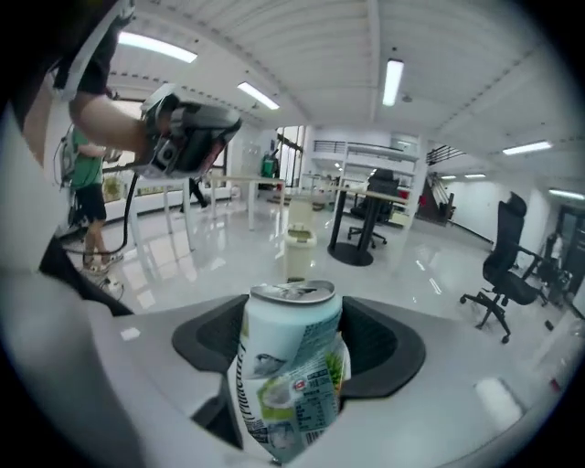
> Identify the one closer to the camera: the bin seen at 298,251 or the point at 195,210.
the bin seen at 298,251
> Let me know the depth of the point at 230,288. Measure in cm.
92.7 cm
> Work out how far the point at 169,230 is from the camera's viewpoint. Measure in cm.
152.5 cm
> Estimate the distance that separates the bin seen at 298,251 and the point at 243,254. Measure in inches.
29.9 in
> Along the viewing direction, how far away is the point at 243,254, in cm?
137.5 cm
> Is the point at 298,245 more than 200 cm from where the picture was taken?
no
